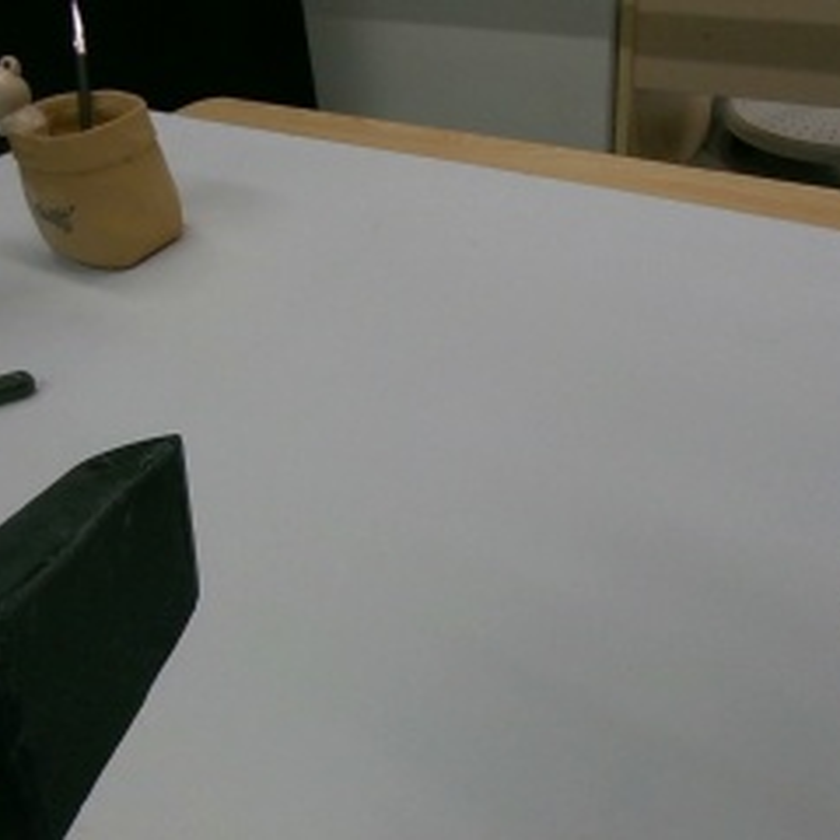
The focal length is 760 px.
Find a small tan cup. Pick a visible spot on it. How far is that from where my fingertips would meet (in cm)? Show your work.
Where the fingertips would meet: at (517, 463), depth ≈ 11.2 cm
Small tan cup: at (96, 173), depth ≈ 39.4 cm
Forward = object depth - fingertip depth = 39.4 - 11.2 = 28.2 cm
Right of the fingertips ≈ -19.7 cm
Down from the fingertips ≈ -13.5 cm
Straight-line distance = √(forward² + right² + down²) = √(28.2² + (-19.7)² + (-13.5)²) = 37.0 cm
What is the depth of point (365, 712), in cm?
21.3
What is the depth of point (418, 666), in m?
0.222
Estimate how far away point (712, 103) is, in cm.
191.4
